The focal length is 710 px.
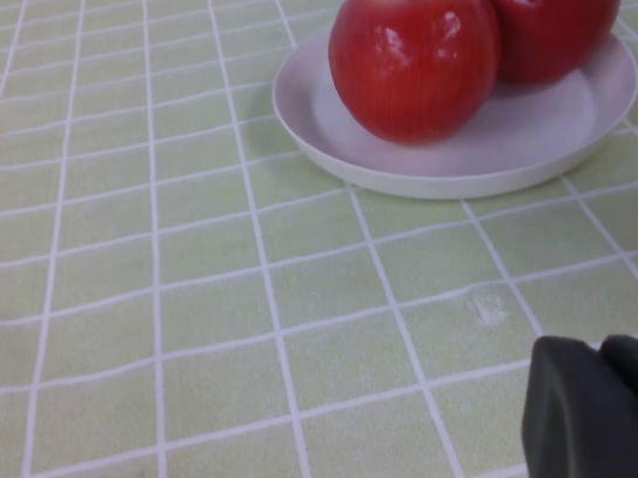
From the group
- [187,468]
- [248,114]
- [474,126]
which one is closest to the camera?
[187,468]

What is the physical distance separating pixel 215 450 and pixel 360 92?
6.58 inches

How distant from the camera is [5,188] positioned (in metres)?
0.384

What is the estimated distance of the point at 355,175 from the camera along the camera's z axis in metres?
0.333

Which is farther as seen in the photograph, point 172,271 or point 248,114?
point 248,114

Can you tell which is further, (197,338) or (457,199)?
(457,199)

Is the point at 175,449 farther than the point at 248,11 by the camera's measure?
No

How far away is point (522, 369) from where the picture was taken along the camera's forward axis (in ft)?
0.839

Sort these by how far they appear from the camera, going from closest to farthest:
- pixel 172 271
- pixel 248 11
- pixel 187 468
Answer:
pixel 187 468
pixel 172 271
pixel 248 11

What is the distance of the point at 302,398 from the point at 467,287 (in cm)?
8.2

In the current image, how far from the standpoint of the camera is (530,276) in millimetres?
287

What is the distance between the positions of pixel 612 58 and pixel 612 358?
30.6 centimetres

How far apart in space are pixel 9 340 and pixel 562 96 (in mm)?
291

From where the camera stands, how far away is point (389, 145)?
365mm

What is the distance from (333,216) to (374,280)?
4.7 centimetres

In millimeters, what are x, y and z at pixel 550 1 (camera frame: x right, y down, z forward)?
(108, -111, 336)

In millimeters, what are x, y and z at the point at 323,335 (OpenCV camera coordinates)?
(2, 38, 280)

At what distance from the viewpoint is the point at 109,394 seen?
0.272 meters

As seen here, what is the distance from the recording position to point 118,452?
0.253 meters

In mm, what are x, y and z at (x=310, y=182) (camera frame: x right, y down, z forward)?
(-4, -28, 352)

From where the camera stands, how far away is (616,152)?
1.106 feet

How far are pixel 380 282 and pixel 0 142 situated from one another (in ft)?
0.844

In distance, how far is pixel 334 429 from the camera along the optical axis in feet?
0.814
